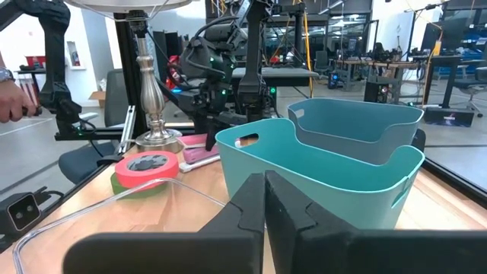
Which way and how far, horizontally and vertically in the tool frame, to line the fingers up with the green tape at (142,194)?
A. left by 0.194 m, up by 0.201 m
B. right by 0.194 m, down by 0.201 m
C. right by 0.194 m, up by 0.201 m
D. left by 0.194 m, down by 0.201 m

D

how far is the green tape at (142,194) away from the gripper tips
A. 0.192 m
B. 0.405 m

B

